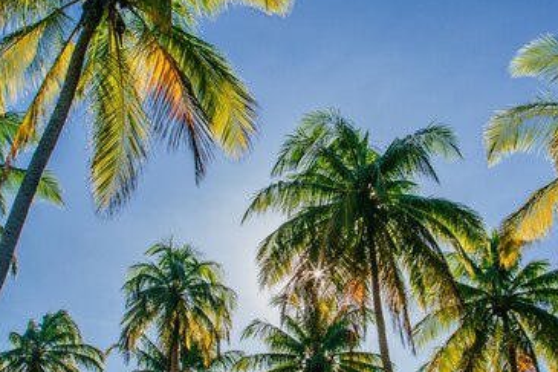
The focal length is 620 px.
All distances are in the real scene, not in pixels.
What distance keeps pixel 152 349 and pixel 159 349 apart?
34cm

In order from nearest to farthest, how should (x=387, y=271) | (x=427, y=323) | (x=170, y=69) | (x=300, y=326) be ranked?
(x=170, y=69)
(x=387, y=271)
(x=427, y=323)
(x=300, y=326)

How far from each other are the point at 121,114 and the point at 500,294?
1436cm

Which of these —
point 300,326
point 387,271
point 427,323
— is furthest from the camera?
point 300,326

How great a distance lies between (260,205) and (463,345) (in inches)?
316

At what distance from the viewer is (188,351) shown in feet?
80.4

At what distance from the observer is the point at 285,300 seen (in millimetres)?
16111

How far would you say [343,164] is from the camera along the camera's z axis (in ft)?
54.5

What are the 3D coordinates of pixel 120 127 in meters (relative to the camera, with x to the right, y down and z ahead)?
(-2.61, -0.95, 10.53)

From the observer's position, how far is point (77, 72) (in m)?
9.43

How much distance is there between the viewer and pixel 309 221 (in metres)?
16.5

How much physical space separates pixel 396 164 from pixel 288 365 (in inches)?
432

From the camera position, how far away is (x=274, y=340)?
24410 mm

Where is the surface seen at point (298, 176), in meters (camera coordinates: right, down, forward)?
(0.57, -0.25, 17.34)

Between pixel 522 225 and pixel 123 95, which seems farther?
pixel 522 225

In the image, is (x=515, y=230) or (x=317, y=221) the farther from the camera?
(x=317, y=221)

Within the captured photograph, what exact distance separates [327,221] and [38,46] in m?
8.02

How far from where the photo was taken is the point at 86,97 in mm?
10977

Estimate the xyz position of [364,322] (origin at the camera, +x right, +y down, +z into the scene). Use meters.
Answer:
(2.36, 3.75, 16.73)

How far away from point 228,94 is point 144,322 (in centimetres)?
1397

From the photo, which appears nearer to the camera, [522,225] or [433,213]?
[522,225]

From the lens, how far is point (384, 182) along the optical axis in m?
15.8

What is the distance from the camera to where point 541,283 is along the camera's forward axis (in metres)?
19.8
